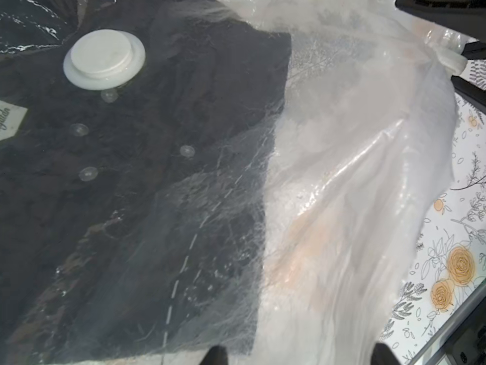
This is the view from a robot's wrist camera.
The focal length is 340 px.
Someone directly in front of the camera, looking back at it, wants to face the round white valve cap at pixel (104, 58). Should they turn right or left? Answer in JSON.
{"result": "right"}

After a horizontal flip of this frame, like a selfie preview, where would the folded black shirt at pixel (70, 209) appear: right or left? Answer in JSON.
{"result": "right"}

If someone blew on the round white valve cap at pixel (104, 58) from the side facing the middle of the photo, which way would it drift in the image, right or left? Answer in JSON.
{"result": "left"}

